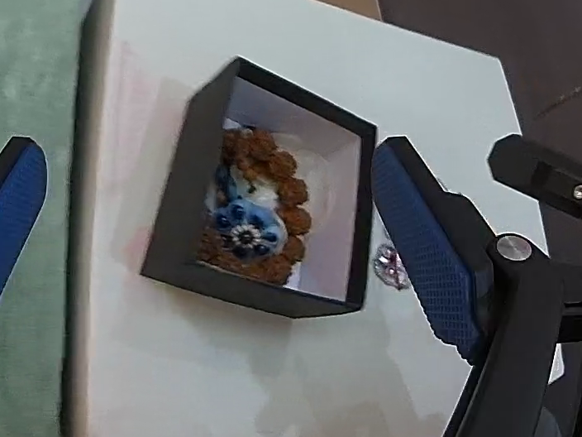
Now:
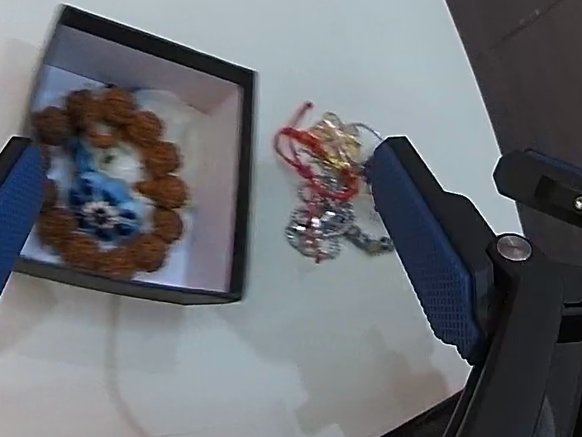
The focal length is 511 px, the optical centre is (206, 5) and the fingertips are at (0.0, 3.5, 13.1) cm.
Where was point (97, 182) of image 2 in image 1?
[246, 208]
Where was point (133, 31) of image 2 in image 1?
[288, 84]
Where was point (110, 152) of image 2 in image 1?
[253, 184]
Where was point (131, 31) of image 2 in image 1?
[287, 83]
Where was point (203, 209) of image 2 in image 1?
[322, 237]
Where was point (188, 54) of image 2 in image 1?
[326, 106]
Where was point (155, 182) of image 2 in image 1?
[287, 212]
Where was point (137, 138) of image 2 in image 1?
[275, 174]
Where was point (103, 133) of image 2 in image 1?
[249, 168]
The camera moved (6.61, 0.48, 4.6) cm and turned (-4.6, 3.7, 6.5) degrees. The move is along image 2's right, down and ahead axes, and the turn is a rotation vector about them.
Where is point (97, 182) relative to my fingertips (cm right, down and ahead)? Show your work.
In image 1: (246, 208)
Lens distortion: too large to triangulate
Depth ≈ 21.8 cm
Right of the camera ≈ -5.0 cm
Down from the camera ≈ 8.0 cm
Offset = (right, down, depth) - fingertips = (-5.0, 8.0, 21.8) - (0.0, 3.5, 13.1) = (-5.0, 4.5, 8.7) cm
Between the fingers? no
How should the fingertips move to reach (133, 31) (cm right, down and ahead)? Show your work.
In image 1: (288, 84)
Lens distortion: small
Without the rotation = (288, 84) rotated by (4.6, -3.7, -6.5) degrees = (260, 34)
Parallax in x = 260 - 133 = 127 px
Pixels from centre = 260 - 206 = 54 px
Depth = (focal length × move right - pixels from centre × move ahead) / parallax = (511 × 6.61 - 54 × 4.6) / 127 = (3377.71 - 248.4) / 127 = 3129.31 / 127 = 24.6 cm
Right of the camera = (x - centre x) × depth / focal length = (133 - 206) × 24.6 / 511 = -3.5 cm
Down from the camera = (y - centre y) × depth / focal length = (31 - 5) × 24.6 / 511 = 1.3 cm
Offset = (right, down, depth) - fingertips = (-3.5, 1.3, 24.6) - (0.0, 3.5, 13.1) = (-3.5, -2.2, 11.5) cm
Between the fingers? no
